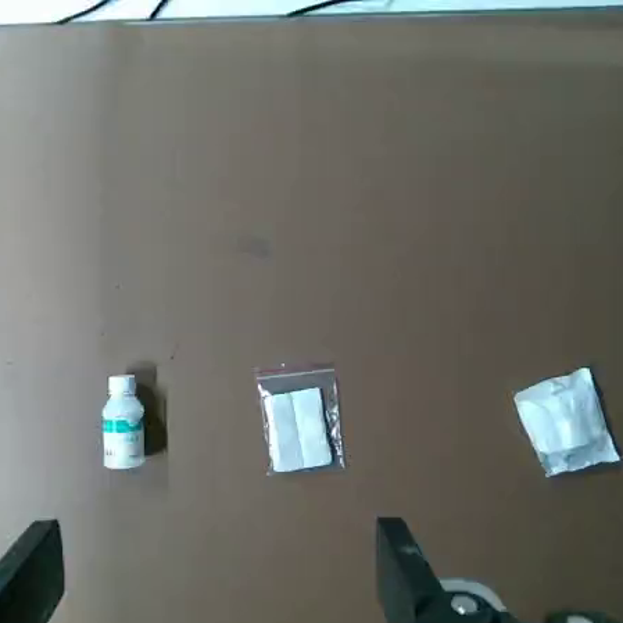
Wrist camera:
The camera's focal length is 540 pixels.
Estimate the distance between the camera and the small bottle. (in cm) Leave out the unit.
58.3
In the left-right direction, how far is the small bottle from the fingers, in cm?
left 13.4
